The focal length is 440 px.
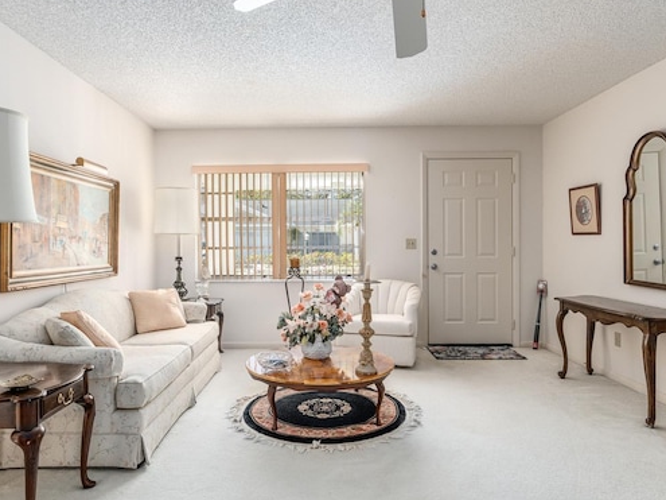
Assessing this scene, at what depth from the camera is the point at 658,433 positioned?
2.87 m

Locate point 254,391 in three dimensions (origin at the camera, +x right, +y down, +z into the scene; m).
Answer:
(-0.63, 1.12, 3.48)

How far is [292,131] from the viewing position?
16.3 feet

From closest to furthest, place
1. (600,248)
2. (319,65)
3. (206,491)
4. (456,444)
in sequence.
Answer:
1. (206,491)
2. (456,444)
3. (319,65)
4. (600,248)

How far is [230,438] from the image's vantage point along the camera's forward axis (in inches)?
104

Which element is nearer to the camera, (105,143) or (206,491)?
(206,491)

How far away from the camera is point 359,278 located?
5.00 m

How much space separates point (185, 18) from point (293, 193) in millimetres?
2657

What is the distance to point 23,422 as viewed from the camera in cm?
160

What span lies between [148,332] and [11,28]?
7.44ft

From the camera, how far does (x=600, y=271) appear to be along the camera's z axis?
4113 mm

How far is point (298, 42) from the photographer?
2844 millimetres

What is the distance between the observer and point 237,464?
7.70 ft

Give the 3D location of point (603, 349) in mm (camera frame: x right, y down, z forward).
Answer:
(2370, 879, 4104)

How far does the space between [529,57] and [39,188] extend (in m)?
3.45

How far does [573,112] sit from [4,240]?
16.0 feet

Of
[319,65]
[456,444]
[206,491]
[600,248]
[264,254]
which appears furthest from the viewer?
[264,254]

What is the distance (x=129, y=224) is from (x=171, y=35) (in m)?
2.16

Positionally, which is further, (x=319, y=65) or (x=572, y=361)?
(x=572, y=361)

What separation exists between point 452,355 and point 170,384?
9.87 ft

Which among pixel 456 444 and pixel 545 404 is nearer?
pixel 456 444

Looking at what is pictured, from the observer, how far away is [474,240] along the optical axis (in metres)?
5.09

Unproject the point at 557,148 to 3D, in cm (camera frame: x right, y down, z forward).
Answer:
(232, -105, 481)
